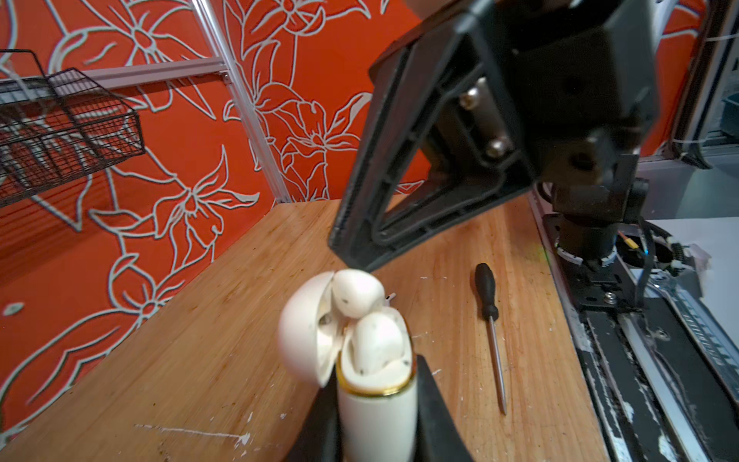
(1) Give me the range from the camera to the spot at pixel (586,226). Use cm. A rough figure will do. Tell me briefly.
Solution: The estimated depth of the spot at pixel (586,226) from the camera is 34cm.
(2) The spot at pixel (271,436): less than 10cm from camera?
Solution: No
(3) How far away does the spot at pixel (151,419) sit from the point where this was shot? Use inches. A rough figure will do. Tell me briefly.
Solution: Along the camera's viewing axis, the spot at pixel (151,419) is 13in out.
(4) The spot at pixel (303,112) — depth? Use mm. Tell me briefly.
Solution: From the viewpoint of this photo, the spot at pixel (303,112) is 739mm away.
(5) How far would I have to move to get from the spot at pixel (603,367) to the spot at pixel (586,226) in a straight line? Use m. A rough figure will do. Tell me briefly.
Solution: As the crow flies, the spot at pixel (603,367) to the spot at pixel (586,226) is 0.16m.
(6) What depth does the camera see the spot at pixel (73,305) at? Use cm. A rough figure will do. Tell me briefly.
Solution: The distance from the camera to the spot at pixel (73,305) is 45cm.
